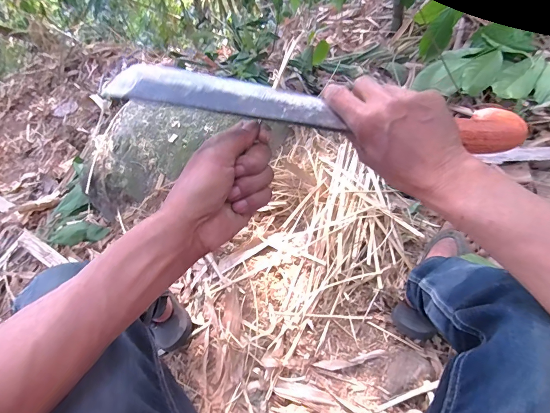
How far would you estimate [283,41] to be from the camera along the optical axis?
145.4 cm

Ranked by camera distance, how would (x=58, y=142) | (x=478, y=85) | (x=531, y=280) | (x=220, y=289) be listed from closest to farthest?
(x=531, y=280)
(x=220, y=289)
(x=478, y=85)
(x=58, y=142)

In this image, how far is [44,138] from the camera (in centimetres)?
153.2

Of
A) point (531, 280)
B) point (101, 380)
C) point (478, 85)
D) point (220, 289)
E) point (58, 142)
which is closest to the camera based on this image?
point (531, 280)

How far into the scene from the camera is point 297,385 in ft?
1.989

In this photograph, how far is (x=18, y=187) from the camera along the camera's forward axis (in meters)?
1.325

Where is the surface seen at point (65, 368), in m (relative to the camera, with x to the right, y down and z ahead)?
(-0.152, 0.117, 0.247)

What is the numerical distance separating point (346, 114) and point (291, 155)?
56.6 cm

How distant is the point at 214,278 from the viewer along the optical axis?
0.741m

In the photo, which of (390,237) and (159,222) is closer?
(159,222)

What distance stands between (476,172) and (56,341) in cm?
33.2

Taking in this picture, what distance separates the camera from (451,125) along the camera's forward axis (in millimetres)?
274

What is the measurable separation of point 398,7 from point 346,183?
0.792 meters

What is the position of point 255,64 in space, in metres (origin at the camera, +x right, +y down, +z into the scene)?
(-0.058, -0.423, 1.016)

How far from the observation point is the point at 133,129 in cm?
84.2

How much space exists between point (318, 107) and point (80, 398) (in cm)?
32.0

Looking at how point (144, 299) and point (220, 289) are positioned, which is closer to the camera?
point (144, 299)

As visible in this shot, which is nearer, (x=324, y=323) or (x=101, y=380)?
(x=101, y=380)

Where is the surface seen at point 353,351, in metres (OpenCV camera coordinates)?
(0.145, 0.268, 0.631)

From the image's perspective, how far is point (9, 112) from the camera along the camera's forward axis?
5.538 ft

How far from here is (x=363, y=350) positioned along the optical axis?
63.1 centimetres

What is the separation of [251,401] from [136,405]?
34.9 centimetres

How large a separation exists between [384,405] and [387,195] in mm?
426
